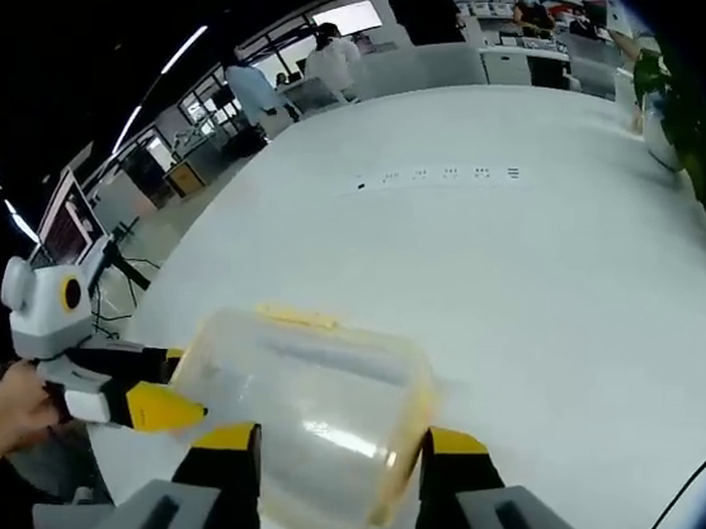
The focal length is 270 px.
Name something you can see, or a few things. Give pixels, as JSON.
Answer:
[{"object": "container", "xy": [309, 417]}]

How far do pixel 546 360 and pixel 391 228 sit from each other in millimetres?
202

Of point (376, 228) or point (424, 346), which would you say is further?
point (376, 228)

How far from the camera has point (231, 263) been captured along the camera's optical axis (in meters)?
0.38

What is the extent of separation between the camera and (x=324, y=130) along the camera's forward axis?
69.2 cm

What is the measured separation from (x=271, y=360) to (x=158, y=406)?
8.9 cm

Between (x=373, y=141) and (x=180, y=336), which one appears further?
(x=373, y=141)

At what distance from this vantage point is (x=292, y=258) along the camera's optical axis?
1.053 ft

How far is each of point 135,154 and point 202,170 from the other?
182.8 cm

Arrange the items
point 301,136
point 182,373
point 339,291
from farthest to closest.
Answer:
point 301,136 > point 339,291 > point 182,373

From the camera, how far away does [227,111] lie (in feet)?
12.24

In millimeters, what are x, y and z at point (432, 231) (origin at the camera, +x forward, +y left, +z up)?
(264, -81, 35)

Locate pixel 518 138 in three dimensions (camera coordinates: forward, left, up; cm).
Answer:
(33.4, -26.5, 21.0)

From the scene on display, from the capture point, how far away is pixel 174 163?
3.85 m

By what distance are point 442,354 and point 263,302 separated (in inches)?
7.91

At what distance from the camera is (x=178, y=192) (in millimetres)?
3929

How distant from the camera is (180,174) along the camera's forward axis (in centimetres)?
363.4

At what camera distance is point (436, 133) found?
424 mm
